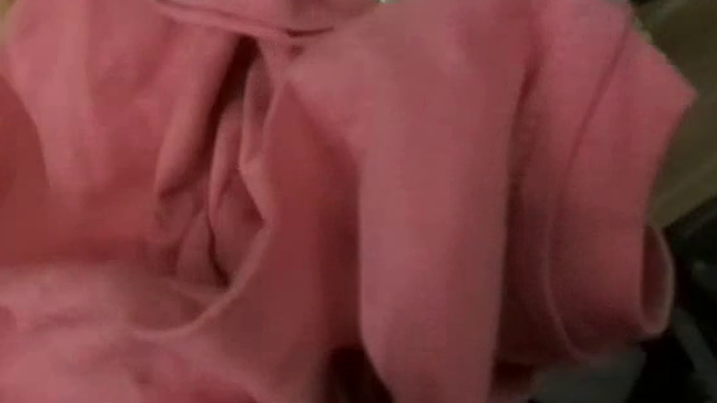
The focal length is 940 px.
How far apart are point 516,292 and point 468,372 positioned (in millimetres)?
28

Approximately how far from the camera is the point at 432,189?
140 millimetres

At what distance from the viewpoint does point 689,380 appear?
2820 millimetres

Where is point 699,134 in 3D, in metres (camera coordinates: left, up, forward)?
(-0.385, 0.072, 1.154)

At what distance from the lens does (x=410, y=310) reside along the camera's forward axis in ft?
0.453

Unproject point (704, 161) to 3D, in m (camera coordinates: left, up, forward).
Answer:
(-0.406, 0.043, 1.196)

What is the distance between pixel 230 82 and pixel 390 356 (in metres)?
0.077

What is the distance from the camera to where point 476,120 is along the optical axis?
5.61 inches

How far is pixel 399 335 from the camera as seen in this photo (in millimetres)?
138

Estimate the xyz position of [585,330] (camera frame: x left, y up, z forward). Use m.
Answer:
(-0.038, -0.022, 0.163)

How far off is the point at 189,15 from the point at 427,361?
8.7 cm

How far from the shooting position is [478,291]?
13.9 cm

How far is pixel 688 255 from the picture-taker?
2771mm

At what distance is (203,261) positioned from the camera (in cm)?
19.1

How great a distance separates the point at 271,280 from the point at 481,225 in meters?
0.037

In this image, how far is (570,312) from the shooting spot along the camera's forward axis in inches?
6.37
